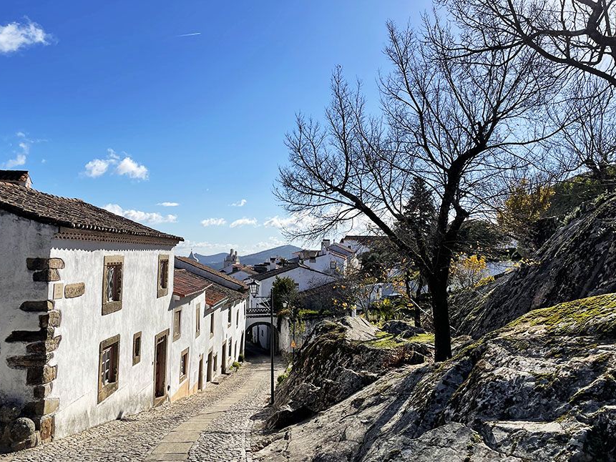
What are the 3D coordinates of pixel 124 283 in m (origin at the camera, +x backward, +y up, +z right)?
(-12.64, -1.49, -5.17)

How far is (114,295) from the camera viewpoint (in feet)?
39.6

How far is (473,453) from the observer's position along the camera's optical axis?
3.55m

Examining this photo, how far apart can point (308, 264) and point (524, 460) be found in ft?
167

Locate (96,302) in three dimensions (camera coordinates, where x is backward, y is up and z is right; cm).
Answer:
(-1085, -174, -513)

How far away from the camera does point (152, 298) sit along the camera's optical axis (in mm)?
15159

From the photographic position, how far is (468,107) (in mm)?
7732

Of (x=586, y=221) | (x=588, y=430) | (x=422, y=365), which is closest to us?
(x=588, y=430)

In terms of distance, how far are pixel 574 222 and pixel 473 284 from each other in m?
6.57

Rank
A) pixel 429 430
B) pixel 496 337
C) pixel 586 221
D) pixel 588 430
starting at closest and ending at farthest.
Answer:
pixel 588 430 < pixel 429 430 < pixel 496 337 < pixel 586 221

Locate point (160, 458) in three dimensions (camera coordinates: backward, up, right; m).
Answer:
(-8.16, -4.15, -2.69)

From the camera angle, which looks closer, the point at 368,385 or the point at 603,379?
the point at 603,379

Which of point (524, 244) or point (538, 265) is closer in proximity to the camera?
point (538, 265)

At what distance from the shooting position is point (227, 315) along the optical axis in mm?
30600

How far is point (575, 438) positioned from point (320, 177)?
646 cm

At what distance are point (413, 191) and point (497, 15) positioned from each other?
414 centimetres

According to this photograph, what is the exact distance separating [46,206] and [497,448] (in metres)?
10.6

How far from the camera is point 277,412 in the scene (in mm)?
9852

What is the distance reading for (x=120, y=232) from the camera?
1158 cm

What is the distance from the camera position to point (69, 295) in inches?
376

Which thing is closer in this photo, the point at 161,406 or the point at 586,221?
the point at 586,221

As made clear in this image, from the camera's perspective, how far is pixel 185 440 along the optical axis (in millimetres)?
9399

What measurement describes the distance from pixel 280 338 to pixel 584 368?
3876cm
